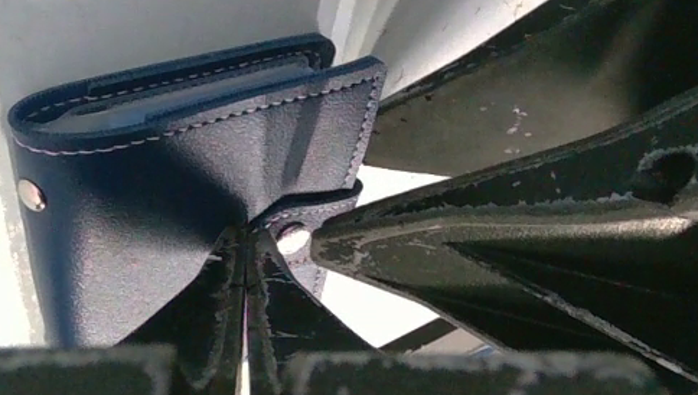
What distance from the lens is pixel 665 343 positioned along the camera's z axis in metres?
0.123

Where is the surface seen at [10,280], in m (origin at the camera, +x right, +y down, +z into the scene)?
(-0.076, 0.019, 0.131)

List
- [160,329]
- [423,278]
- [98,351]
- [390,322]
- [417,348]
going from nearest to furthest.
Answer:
[98,351] < [160,329] < [423,278] < [390,322] < [417,348]

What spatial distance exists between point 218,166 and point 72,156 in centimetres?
3.1

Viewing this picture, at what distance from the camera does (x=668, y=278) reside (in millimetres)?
125

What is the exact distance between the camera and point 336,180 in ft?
0.504

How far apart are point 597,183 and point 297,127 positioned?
0.189ft

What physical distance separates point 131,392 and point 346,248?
110mm

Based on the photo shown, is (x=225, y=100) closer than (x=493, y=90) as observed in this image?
Yes

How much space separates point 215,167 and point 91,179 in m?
0.026

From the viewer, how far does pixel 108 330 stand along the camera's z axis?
0.453 ft

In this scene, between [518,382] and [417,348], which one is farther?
[417,348]

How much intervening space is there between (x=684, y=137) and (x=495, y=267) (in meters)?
0.043

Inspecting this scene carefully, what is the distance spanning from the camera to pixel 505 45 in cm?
14.4

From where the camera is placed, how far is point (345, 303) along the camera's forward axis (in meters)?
0.253

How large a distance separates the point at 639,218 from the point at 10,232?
0.382ft

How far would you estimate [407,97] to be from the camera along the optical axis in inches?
6.15

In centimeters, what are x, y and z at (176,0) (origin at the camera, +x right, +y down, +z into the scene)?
(-3.2, -3.7, 11.1)

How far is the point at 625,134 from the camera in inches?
4.18

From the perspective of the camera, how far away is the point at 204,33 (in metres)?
0.120

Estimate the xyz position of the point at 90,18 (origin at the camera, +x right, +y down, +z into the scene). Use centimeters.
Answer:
(-4.5, -3.1, 10.2)

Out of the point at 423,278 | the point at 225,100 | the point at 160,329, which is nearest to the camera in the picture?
the point at 160,329

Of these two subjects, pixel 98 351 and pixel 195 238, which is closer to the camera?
pixel 98 351
